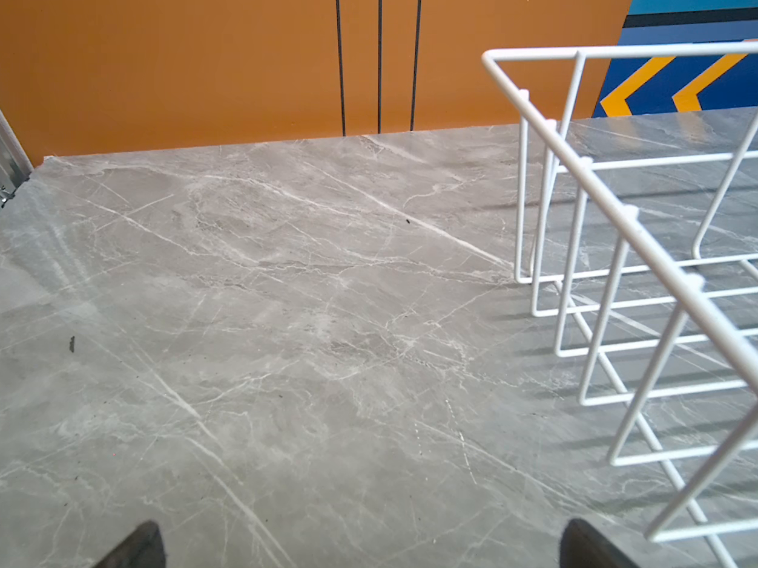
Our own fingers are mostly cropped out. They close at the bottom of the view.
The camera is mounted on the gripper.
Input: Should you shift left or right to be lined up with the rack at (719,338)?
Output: Right for the rack at (719,338).
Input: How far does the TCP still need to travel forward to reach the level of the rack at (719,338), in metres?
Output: 0.008 metres ahead.
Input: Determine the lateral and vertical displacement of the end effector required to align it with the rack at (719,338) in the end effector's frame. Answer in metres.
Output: It's 0.071 metres right and 0.047 metres up in the gripper's frame.
